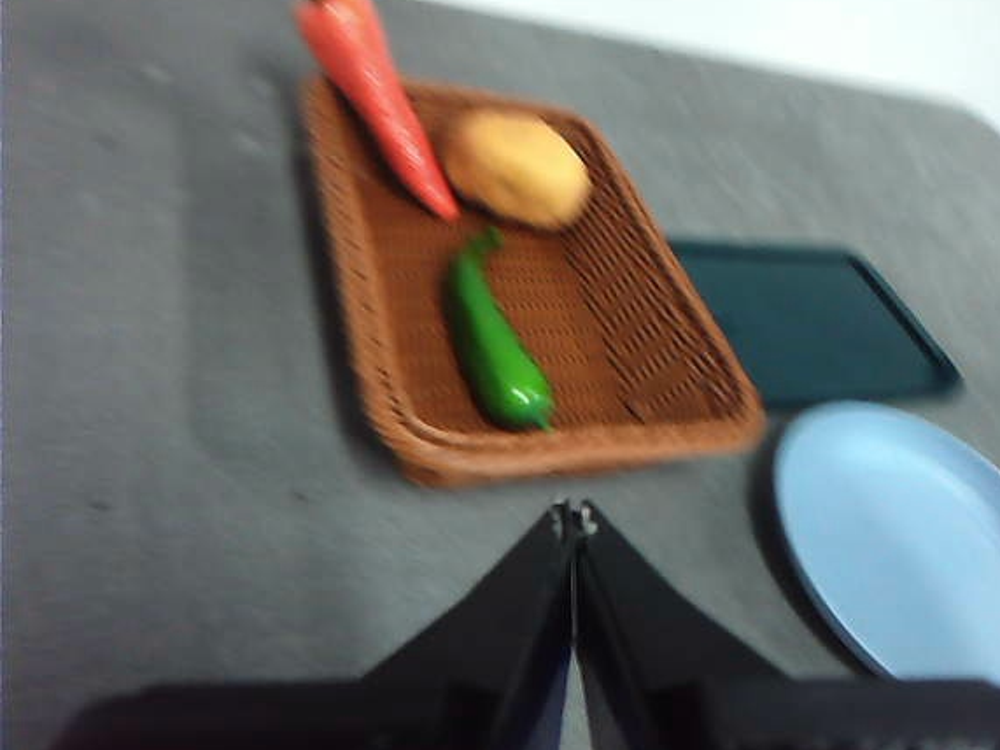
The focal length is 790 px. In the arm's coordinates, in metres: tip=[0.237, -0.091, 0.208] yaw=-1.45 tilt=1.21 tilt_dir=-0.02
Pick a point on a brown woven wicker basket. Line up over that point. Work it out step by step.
Brown woven wicker basket: pixel (683, 384)
Going straight down, the gripper lands: below the image
Error right in the image ~ 0.117 m
Error up in the image ~ 0.224 m
Image right, in the arm's axes = (cos(yaw), sin(yaw)) = (cos(-1.45), sin(-1.45)) = (0.121, -0.993)
Image up, in the arm's axes = (-sin(yaw), cos(yaw)) = (0.993, 0.121)
Move = error right * image right + error up * image up = 0.117 * (0.121, -0.993) + 0.224 * (0.993, 0.121) = (0.237, -0.089) m
Target = tip + move = (0.237, -0.091) + (0.237, -0.089) = (0.474, -0.180) m
Length of the move = sqrt(0.237**2 + (-0.089)**2) = 0.253 m
Lined up to begin with (within 0.02 m)? 0.253 >= 0.02, so no
